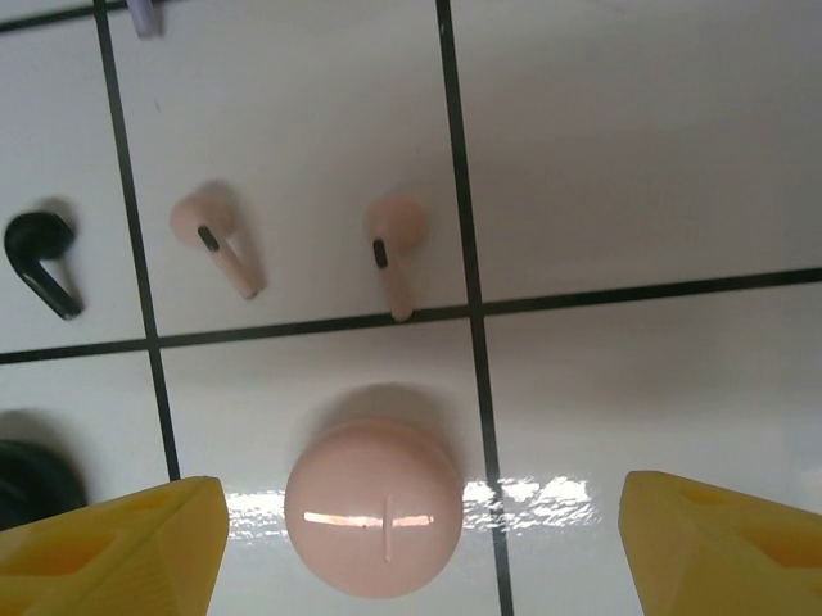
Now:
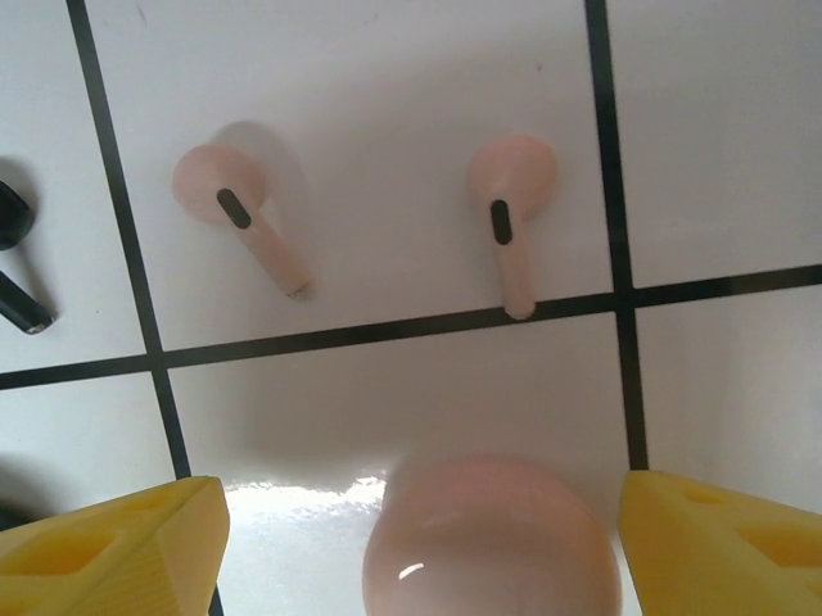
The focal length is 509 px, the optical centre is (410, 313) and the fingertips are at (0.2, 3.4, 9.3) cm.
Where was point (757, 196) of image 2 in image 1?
[565, 241]
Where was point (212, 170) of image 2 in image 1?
[195, 212]
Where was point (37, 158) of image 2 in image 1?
[80, 198]
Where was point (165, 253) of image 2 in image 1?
[162, 267]
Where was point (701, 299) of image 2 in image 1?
[531, 311]
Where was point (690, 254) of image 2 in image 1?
[521, 279]
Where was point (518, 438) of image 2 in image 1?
[402, 405]
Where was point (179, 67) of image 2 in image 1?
[179, 141]
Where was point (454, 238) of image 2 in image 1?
[359, 263]
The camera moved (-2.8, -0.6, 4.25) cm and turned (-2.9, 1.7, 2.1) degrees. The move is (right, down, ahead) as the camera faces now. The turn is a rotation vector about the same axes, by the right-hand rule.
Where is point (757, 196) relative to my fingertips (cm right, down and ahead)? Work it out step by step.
Same point in image 1: (565, 241)
Lens distortion: small
Corrected for the turn = (565, 241) rotated by (2.9, -1.7, -2.1) degrees = (547, 210)
Disparity in x = 547 - 757 = -210 px
Pixels from centre = 547 - 410 = 137 px
Depth = (focal length * move right - pixels from centre * move ahead) / disparity = (509 * (-2.8) - 137 * 4.25) / (-210) = (-1425.2 - 582.25) / (-210) = -2007.45 / (-210) = 9.6 cm
Right of the camera = (x - centre x) * depth / focal length = (757 - 410) * 9.6 / 509 = 6.5 cm
Down from the camera = (y - centre y) * depth / focal length = (196 - 313) * 9.6 / 509 = -2.2 cm
From the fingertips = (right, down, depth) - fingertips = (6.5, -2.2, 9.6) - (0.2, 3.4, 9.3) = (6.3, -5.6, 0.3) cm
If I closed now, would that point be between the fingertips? no
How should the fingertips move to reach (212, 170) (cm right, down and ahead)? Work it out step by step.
Same point in image 1: (195, 212)
Lens distortion: small
Corrected for the turn = (195, 212) rotated by (2.9, -1.7, -2.1) degrees = (170, 192)
Disparity in x = 170 - 212 = -42 px
Pixels from centre = 170 - 410 = -240 px
Depth = (focal length * move right - pixels from centre * move ahead) / disparity = (509 * (-2.8) - (-240) * 4.25) / (-42) = (-1425.2 - (-1020)) / (-42) = -405.2 / (-42) = 9.6 cm
Right of the camera = (x - centre x) * depth / focal length = (212 - 410) * 9.6 / 509 = -3.7 cm
Down from the camera = (y - centre y) * depth / focal length = (170 - 313) * 9.6 / 509 = -2.7 cm
From the fingertips = (right, down, depth) - fingertips = (-3.7, -2.7, 9.6) - (0.2, 3.4, 9.3) = (-3.9, -6.1, 0.3) cm
If I closed now, would that point be between the fingertips? no
